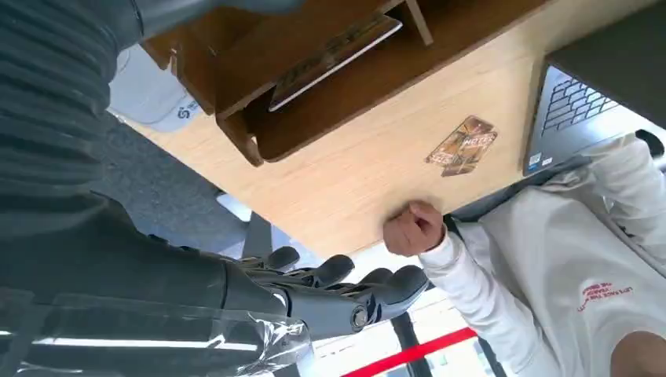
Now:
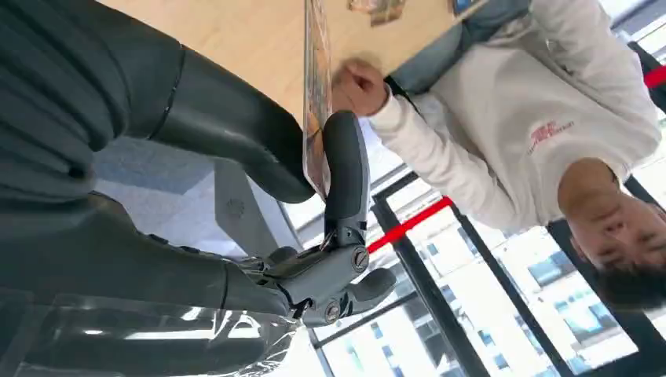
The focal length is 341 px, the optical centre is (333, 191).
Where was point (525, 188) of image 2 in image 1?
[573, 349]
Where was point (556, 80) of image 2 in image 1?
[614, 240]
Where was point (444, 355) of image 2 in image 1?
out of view
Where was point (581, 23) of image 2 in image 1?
[645, 192]
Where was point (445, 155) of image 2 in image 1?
[491, 300]
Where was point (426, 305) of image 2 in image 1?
out of view
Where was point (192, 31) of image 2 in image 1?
[280, 168]
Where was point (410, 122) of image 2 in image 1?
[460, 264]
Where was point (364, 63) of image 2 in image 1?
[427, 204]
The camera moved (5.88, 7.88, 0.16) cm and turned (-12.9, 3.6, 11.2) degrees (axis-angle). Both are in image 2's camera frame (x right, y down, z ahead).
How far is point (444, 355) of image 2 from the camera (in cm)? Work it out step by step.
In image 1: out of view, so can't triangulate
Depth: about 312.1 cm
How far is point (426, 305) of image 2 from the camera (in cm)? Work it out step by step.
In image 1: out of view, so can't triangulate
Depth: about 318.8 cm
